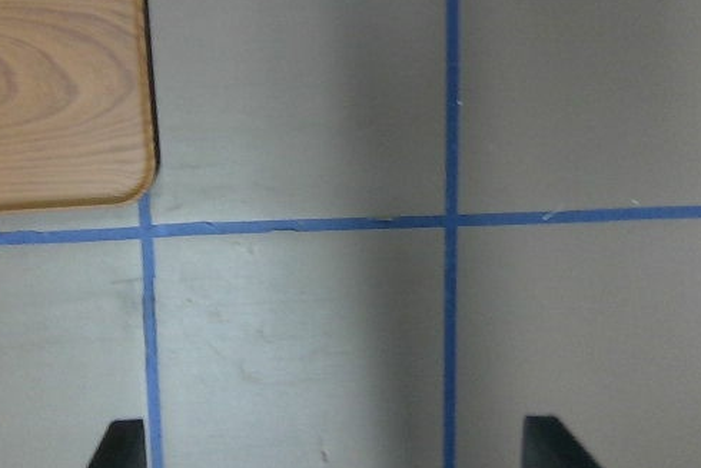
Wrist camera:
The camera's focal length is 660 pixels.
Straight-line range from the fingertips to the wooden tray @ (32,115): 42.5 cm.
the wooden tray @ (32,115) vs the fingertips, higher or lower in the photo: Higher.
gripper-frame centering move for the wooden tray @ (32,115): Left 20.4 cm, up 8.5 cm.
